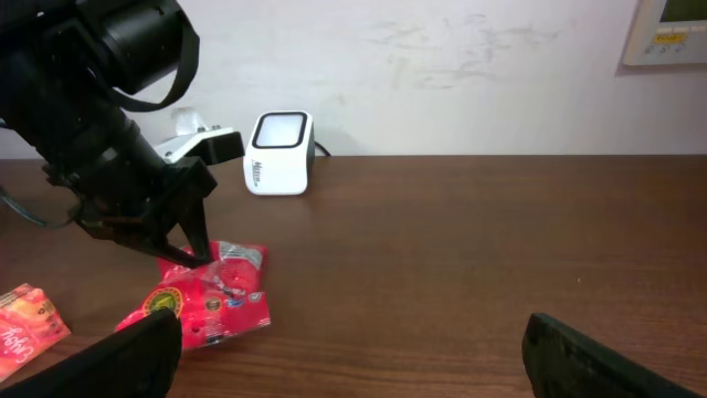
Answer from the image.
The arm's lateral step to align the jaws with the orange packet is 10.0 in to the left.
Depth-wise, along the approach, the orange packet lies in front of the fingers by 5.6 in.
